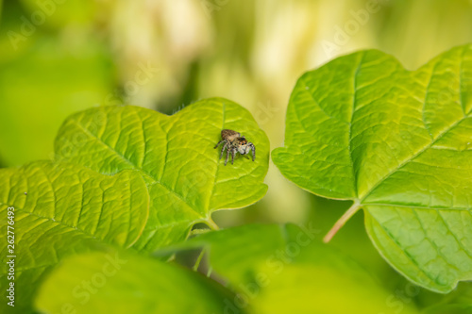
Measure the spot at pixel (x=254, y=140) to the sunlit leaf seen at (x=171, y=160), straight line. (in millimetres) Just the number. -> 19
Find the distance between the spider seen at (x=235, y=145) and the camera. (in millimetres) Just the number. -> 129
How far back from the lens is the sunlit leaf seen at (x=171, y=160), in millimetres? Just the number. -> 117
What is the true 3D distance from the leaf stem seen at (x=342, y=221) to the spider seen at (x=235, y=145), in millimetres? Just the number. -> 31
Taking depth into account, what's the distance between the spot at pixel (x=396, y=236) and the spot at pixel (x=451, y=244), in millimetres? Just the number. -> 10
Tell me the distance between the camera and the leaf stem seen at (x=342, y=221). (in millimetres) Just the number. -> 109
